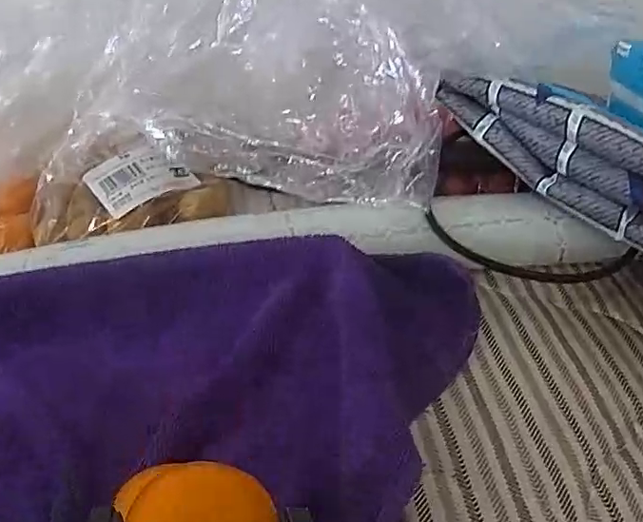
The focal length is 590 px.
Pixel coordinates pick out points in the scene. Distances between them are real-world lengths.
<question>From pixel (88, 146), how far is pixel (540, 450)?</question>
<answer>26 centimetres.</answer>
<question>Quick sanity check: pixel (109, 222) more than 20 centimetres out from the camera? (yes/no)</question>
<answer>Yes.</answer>
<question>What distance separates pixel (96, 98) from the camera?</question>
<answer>31 centimetres.</answer>
